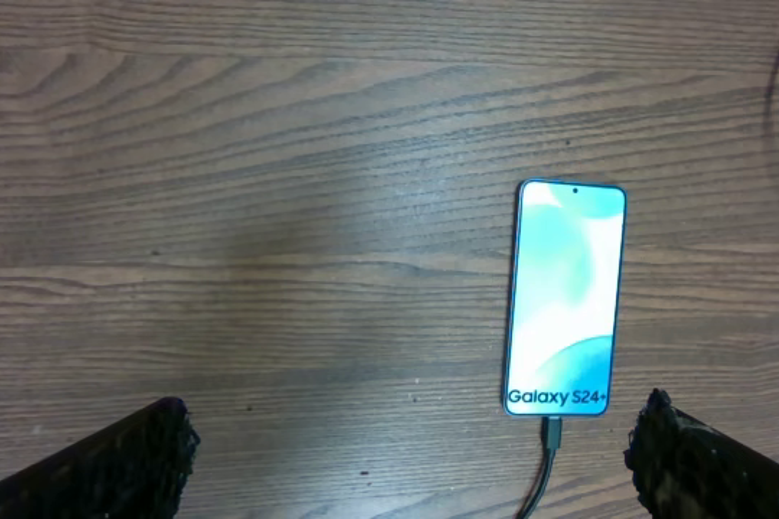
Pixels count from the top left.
Give the straight-line distance between the phone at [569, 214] and the tool tip. Use cm. Leave out the unit.

24.3

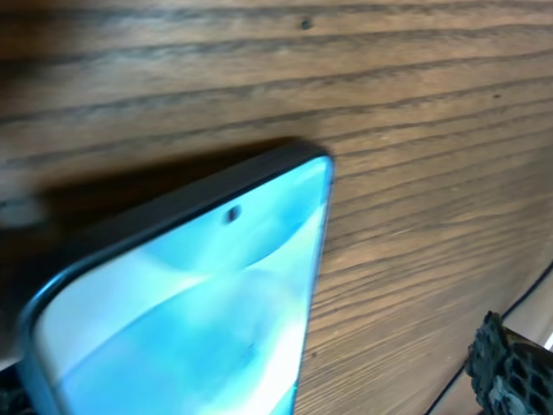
Give the straight-line distance between the phone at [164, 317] and the tool tip. Use cm. Leave out the unit.

3.5

